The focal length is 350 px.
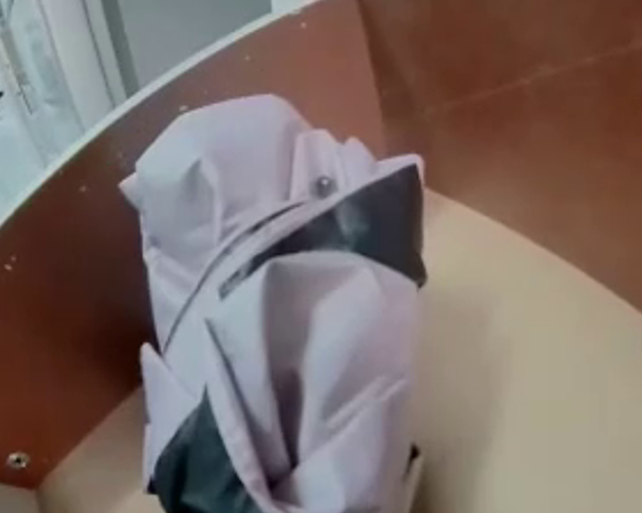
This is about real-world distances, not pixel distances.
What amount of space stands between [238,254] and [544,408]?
0.372ft

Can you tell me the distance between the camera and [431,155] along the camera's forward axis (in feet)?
0.556

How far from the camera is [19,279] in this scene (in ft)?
0.300

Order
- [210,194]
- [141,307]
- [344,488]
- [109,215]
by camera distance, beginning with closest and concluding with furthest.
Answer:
[344,488]
[210,194]
[109,215]
[141,307]

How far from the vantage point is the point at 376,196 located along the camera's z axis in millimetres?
84

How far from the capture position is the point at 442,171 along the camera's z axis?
171 millimetres

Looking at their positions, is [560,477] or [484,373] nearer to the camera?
[560,477]

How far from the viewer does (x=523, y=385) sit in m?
0.112

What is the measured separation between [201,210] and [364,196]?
39 millimetres

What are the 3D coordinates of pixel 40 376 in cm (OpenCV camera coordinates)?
(-11.1, 4.1, 10.6)

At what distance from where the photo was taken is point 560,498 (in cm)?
8.5

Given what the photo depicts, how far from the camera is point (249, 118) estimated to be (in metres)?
0.094

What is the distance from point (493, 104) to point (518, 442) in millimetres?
122

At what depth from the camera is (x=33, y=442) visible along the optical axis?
110 mm

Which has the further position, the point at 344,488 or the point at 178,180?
the point at 178,180

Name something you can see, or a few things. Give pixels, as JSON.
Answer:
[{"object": "open drawer", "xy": [620, 141]}]

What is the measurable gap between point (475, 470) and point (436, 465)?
1.3cm

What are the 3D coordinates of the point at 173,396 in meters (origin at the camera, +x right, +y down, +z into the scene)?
(-0.035, 0.032, 0.073)
